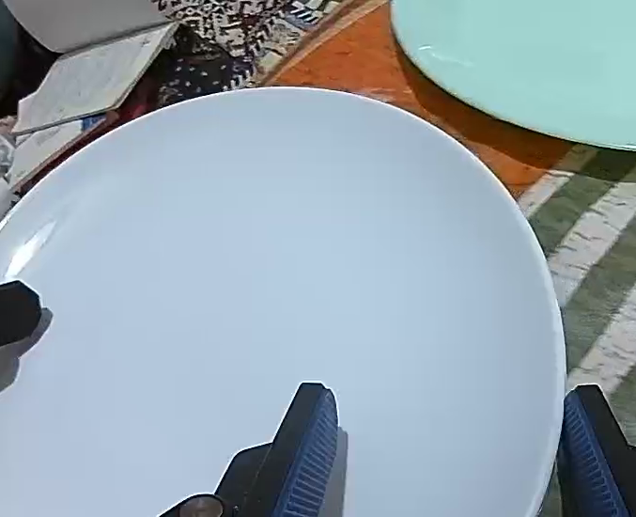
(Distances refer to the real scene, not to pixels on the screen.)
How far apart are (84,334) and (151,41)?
0.506 meters

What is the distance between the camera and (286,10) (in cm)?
58.4

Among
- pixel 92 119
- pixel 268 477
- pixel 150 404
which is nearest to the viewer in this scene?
pixel 268 477

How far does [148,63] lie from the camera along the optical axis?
57.4 centimetres

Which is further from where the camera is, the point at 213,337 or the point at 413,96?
the point at 413,96

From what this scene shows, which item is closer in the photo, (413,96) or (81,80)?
(413,96)

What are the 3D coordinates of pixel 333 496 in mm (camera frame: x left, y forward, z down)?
(-2, 121, 52)

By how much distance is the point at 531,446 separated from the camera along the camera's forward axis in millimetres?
104

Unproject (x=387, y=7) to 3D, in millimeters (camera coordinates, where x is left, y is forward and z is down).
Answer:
(-26, 233, -108)

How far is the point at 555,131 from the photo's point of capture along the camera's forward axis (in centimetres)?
15.4

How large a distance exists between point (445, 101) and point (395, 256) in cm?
7.0

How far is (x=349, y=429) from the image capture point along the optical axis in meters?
0.130

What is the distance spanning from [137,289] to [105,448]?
0.051 metres

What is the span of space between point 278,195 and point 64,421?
9.5cm

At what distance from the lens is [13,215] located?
196mm

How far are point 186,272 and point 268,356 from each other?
0.042 m

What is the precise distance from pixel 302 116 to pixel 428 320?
82mm

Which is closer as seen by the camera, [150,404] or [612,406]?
[612,406]

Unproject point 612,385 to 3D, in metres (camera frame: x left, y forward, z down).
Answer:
(-0.067, 0.119, 0.030)

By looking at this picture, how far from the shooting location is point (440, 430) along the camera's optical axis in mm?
118

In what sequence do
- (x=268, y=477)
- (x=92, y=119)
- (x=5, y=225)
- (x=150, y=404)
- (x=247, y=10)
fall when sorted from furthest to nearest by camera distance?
(x=247, y=10) > (x=92, y=119) > (x=5, y=225) > (x=150, y=404) > (x=268, y=477)

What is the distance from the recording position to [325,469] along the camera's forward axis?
0.114 meters

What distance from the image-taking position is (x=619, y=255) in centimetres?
13.7
